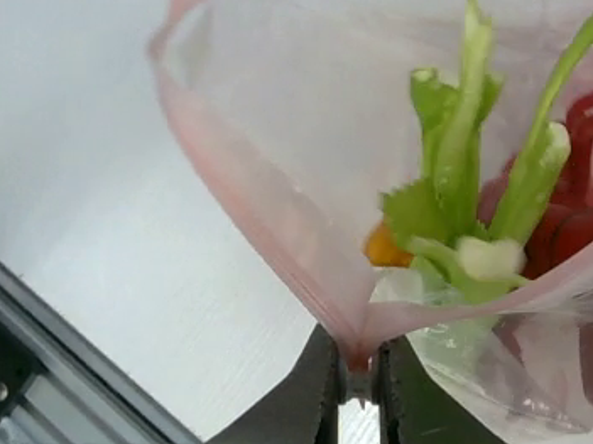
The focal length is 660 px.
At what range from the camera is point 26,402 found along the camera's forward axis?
0.539 metres

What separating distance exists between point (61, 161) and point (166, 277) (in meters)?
0.141

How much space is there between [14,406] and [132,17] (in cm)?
33.5

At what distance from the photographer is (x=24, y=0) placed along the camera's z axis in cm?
61.9

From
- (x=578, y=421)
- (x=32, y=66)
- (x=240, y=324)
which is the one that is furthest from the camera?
(x=32, y=66)

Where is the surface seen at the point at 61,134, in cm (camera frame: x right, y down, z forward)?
(-19.5, -7.4, 58.1)

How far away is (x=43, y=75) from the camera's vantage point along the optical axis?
59.7 centimetres

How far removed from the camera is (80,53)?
0.591m

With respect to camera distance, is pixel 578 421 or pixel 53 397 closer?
pixel 578 421

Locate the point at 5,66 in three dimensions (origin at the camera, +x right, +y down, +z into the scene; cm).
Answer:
(-25.2, -13.5, 61.0)

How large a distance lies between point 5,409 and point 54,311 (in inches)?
3.34

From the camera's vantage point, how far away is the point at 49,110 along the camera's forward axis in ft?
1.930

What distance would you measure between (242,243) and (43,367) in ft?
0.623

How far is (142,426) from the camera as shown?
50.5cm

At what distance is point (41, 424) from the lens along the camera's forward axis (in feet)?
1.741

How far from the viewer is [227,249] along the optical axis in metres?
0.517

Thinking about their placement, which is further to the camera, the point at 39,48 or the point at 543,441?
the point at 39,48

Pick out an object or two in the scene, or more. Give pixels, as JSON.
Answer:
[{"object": "zipper", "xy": [166, 37]}, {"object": "green stalk", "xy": [467, 140]}, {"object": "zip-top bag", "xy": [240, 90]}]
